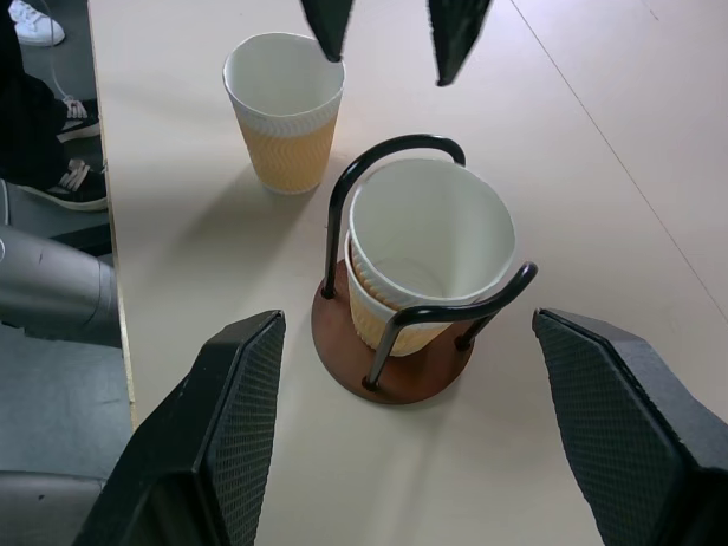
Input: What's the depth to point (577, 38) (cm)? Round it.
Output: It's 46 centimetres away.
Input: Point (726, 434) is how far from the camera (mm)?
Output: Around 62 millimetres.
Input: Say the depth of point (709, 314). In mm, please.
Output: Estimated at 341 millimetres.
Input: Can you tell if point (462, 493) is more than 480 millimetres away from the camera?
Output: No
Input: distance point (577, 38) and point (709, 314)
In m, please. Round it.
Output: They're about 0.29 metres apart.
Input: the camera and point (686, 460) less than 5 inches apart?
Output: Yes
